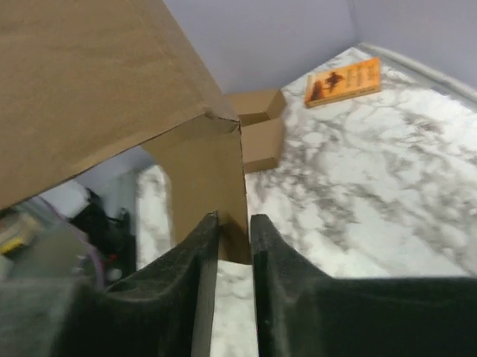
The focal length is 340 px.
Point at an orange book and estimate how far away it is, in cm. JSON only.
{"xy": [354, 80], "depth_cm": 78.0}
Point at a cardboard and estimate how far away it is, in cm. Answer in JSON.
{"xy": [254, 108], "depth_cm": 82.9}
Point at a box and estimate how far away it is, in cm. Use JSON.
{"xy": [261, 138], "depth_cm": 76.5}
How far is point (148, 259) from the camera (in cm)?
71.0
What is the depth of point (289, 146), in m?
0.755
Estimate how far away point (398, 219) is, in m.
0.518
